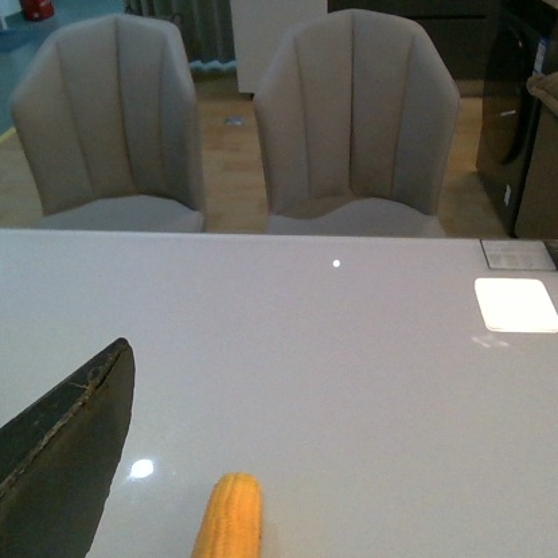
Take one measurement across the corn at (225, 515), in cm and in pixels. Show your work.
Physical size ≈ 4.0 cm
Opposite edges: (205, 515), (261, 517)
Size in the image = sqrt((261 - 205)^2 + (517 - 515)^2) = 56 px
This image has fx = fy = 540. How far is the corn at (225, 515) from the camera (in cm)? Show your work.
Depth = focal length * physical size / size in the image = 540 * 4.0 / 56 = 38.6 cm
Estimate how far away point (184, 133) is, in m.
1.15
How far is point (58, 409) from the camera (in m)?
0.08
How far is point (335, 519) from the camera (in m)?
0.42
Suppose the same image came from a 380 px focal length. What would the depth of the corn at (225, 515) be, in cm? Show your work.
Depth = focal length * physical size / size in the image = 380 * 4.0 / 56 = 27.1 cm
